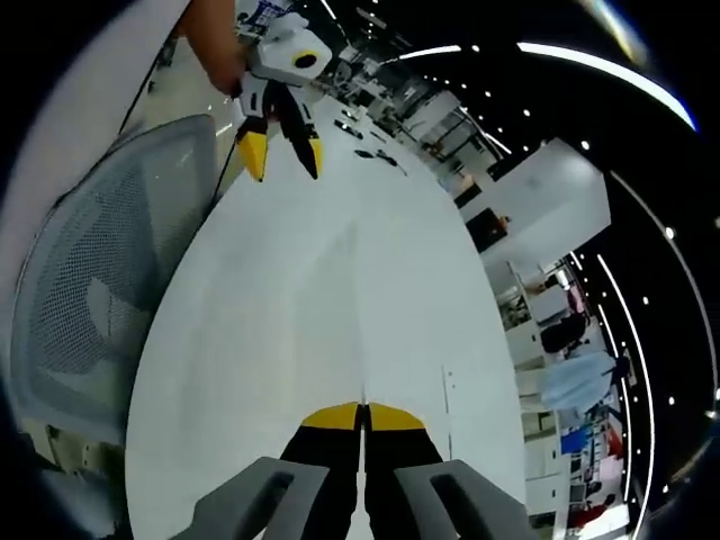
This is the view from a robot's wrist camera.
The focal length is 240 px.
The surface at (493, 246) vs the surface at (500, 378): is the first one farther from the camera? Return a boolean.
true
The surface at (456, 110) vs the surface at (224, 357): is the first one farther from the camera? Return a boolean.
true
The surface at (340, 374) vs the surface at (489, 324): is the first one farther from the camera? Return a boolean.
false
